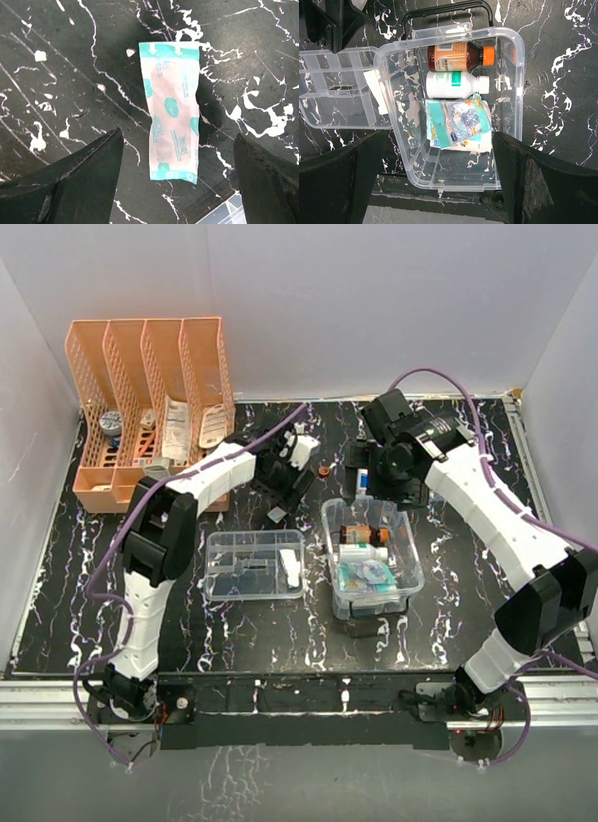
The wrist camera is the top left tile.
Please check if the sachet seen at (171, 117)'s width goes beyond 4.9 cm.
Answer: No
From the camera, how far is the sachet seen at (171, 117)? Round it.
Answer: Approximately 0.15 m
